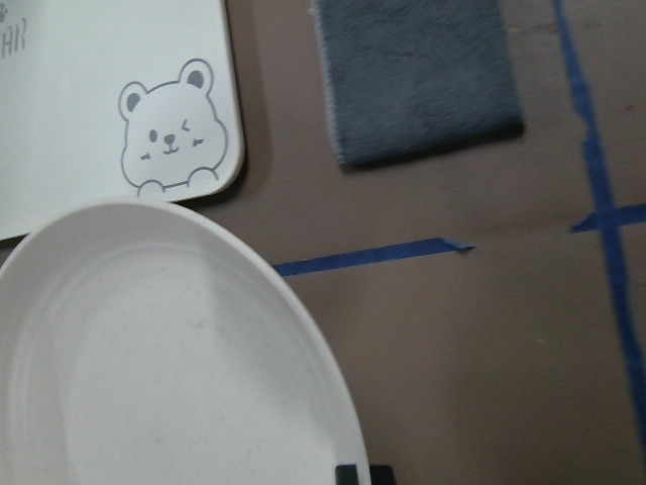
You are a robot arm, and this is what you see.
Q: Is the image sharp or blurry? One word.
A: Blurry
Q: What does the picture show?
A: A round white dish, a white board with a winking bear drawing and a folded grey cloth lie on a brown surface marked with blue tape.
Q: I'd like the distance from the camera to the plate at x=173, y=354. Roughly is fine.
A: The plate at x=173, y=354 is at a depth of 20cm.
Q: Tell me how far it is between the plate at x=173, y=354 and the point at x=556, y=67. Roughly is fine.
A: A straight line from the plate at x=173, y=354 to the point at x=556, y=67 would be 25cm long.
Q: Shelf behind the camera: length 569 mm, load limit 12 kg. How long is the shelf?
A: The shelf is 569 mm long.
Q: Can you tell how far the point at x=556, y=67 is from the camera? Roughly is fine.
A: From the viewpoint of this photo, the point at x=556, y=67 is 27cm away.
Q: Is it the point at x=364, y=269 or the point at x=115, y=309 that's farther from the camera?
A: Comparing the point at x=364, y=269 with the point at x=115, y=309, the object at greater depth is the point at x=364, y=269.
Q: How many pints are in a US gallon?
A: There are 8 pints in a US gallon.
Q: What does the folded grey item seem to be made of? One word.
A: Fabric
